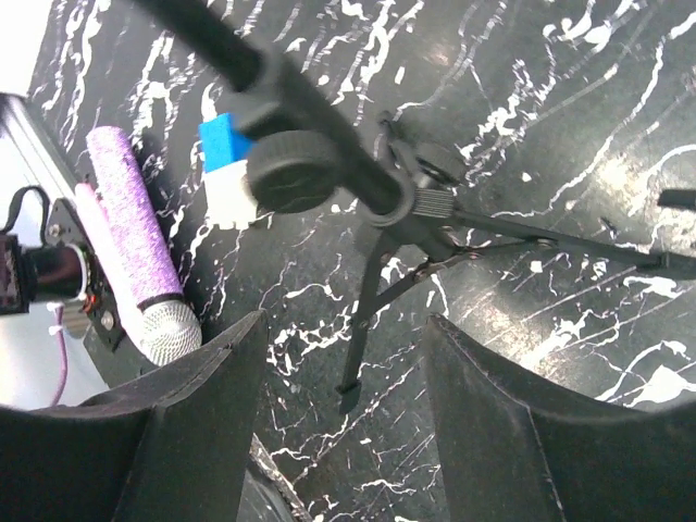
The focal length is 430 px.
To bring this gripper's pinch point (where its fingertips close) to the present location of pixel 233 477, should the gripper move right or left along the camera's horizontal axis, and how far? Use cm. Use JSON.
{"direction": "left", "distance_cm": 2.7}

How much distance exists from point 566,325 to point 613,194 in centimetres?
7.1

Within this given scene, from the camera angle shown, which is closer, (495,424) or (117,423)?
(117,423)

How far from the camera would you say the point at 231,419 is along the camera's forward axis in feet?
0.340

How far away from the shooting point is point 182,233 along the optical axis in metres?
0.394

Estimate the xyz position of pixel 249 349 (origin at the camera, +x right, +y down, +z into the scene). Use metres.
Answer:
(-0.028, 0.024, 0.122)

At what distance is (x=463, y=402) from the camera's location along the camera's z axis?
0.317 ft

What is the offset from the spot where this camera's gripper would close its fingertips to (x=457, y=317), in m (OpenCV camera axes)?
(0.067, 0.011, 0.107)

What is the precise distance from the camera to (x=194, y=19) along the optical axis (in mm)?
82

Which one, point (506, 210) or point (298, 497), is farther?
point (298, 497)

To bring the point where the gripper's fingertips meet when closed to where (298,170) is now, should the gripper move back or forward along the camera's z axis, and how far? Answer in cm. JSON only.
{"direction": "back", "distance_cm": 5.8}

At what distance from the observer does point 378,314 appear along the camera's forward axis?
0.285 metres

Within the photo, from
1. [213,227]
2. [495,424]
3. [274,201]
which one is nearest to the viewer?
[495,424]

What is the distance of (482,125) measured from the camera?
0.791 feet

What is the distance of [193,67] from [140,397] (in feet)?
1.211

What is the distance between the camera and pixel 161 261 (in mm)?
376

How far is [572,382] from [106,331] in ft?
1.522

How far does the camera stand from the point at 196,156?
0.376m

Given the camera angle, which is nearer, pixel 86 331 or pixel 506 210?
pixel 506 210

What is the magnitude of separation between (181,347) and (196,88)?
0.733 ft

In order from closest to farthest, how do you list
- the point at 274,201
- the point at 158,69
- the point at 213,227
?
the point at 274,201, the point at 213,227, the point at 158,69

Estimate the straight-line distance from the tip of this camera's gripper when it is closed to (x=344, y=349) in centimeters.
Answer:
15.9

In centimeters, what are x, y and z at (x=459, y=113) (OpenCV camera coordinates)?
(6.5, -8.8, 24.8)

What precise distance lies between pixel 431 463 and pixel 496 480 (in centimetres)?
21.6

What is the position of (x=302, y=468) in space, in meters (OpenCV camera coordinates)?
(-0.036, 0.159, 0.332)

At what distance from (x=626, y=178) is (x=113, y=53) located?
47.8 centimetres

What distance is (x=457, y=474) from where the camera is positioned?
10.2cm
